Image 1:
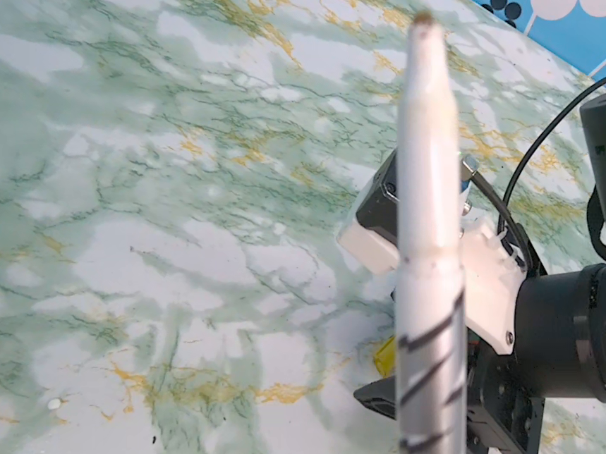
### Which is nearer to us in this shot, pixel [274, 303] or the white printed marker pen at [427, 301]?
The white printed marker pen at [427, 301].

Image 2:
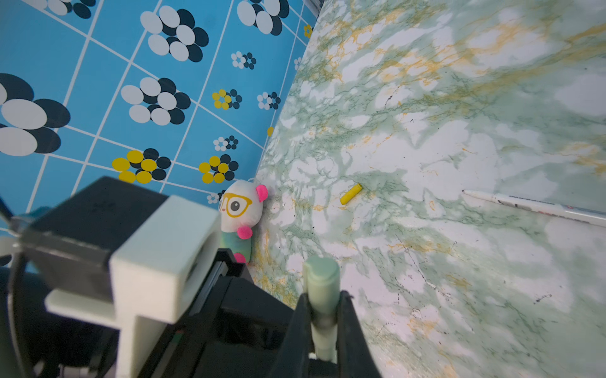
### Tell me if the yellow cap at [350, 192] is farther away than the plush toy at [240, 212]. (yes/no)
No.

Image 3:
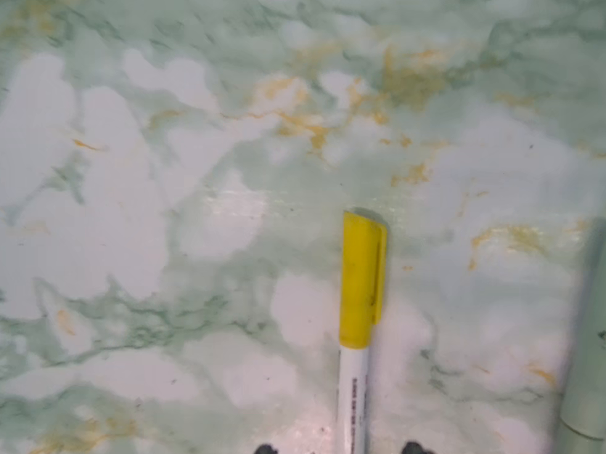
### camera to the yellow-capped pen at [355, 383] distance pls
Roughly 5.6 inches.

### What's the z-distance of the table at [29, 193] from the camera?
Roughly 7.2 inches.

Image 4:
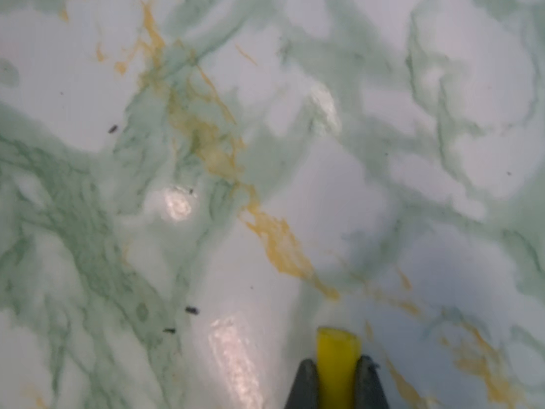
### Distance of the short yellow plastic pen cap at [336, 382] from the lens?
Roughly 3.4 inches.

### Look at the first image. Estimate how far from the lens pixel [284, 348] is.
Roughly 11.3 inches.

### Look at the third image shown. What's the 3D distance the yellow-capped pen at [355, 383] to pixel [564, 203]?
Roughly 3.4 inches.

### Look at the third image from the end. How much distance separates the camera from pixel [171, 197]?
Roughly 3.2 inches.

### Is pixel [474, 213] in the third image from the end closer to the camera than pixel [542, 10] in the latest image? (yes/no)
No.

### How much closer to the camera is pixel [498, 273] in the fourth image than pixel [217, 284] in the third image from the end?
1.9 inches.

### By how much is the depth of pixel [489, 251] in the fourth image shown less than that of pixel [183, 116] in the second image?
15.7 inches.

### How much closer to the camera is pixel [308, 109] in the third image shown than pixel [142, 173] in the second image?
13.0 inches.

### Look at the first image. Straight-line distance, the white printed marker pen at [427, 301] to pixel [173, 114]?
Roughly 12.5 inches.

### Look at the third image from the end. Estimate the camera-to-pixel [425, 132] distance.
Roughly 11.4 inches.

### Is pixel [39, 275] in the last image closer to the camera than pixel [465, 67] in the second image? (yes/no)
Yes.

